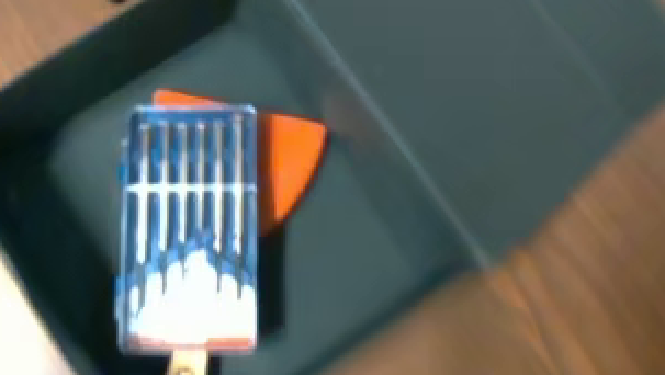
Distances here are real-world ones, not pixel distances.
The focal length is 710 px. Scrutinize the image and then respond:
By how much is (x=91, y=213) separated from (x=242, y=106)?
106mm

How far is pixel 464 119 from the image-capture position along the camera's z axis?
38.6cm

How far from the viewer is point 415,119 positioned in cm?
36.7

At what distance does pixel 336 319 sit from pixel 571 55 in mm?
227

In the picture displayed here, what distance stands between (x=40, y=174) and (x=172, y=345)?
126 mm

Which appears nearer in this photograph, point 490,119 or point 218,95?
point 490,119

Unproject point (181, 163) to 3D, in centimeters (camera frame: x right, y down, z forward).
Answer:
(-8.2, -1.3, 38.0)

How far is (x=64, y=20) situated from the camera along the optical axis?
16.40 inches

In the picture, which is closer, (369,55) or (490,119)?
(369,55)

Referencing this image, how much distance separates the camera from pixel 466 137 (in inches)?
14.97

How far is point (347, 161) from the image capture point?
417 mm

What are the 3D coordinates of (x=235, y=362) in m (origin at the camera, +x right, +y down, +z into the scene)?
(-0.054, 0.097, 0.389)

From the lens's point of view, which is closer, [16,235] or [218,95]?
[16,235]

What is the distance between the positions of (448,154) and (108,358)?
21.1 cm

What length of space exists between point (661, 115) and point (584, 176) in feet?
0.307

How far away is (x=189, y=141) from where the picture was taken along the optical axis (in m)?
0.382

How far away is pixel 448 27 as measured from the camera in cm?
41.5

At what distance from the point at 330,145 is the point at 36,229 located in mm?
175

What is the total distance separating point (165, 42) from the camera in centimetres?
39.9

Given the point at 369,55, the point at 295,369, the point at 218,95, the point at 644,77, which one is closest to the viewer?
the point at 369,55

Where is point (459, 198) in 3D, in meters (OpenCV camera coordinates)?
(0.062, 0.006, 0.356)

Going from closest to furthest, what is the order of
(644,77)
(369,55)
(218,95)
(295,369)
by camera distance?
(369,55) < (295,369) < (218,95) < (644,77)

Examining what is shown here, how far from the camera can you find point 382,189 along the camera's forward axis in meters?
0.394
